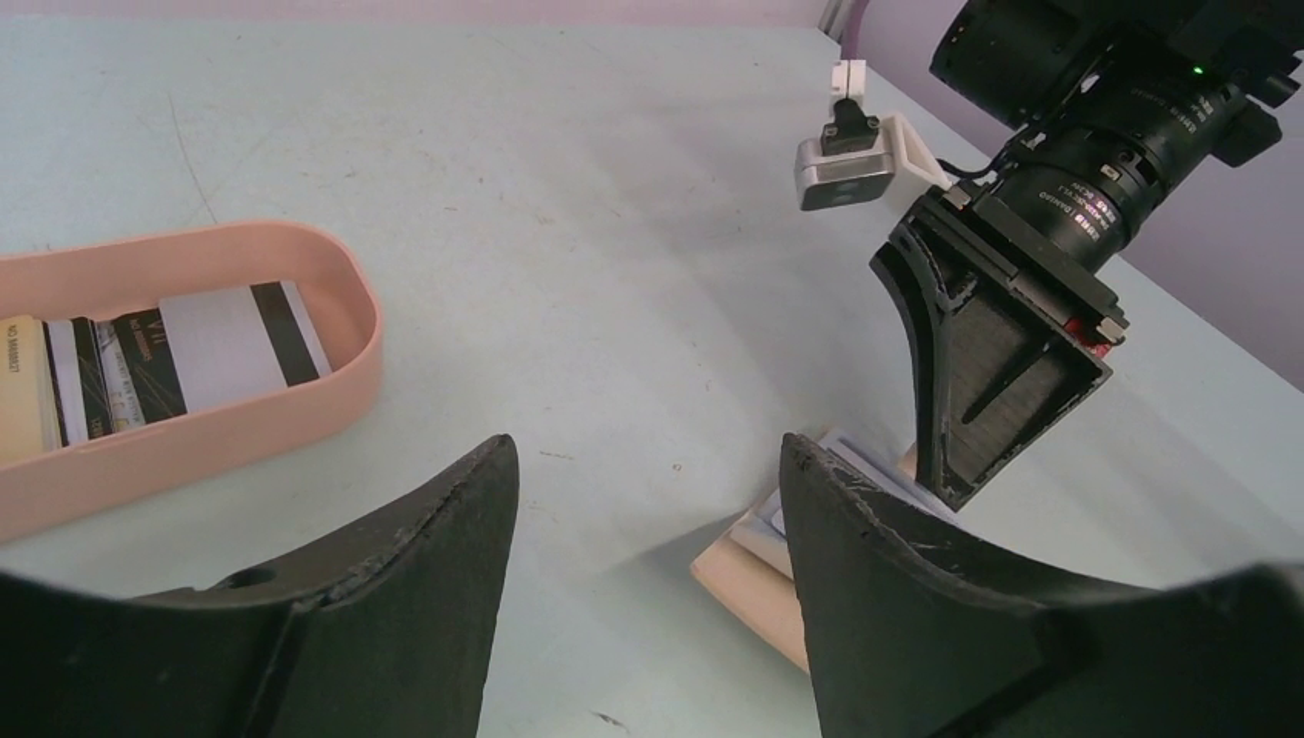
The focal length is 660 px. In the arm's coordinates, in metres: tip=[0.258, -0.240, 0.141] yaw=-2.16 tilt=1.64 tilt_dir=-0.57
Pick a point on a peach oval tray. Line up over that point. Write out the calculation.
Peach oval tray: pixel (106, 280)
Going straight down, the gripper lands at: (557, 664)
Error right in the picture ≈ -0.205 m
Error up in the picture ≈ 0.124 m
Picture right, in the arm's axes = (cos(yaw), sin(yaw)) = (cos(-2.16), sin(-2.16)) = (-0.556, -0.831)
Picture up, in the arm's axes = (-sin(yaw), cos(yaw)) = (0.831, -0.556)
Move = error right * picture right + error up * picture up = -0.205 * (-0.556, -0.831) + 0.124 * (0.831, -0.556) = (0.217, 0.101) m
New position = tip + move = (0.258, -0.240) + (0.217, 0.101) = (0.475, -0.139) m
Length of the move = sqrt(0.217^2 + 0.101^2) = 0.239 m
Lined up to begin with (within 0.02 m)? 0.239 >= 0.02, so no
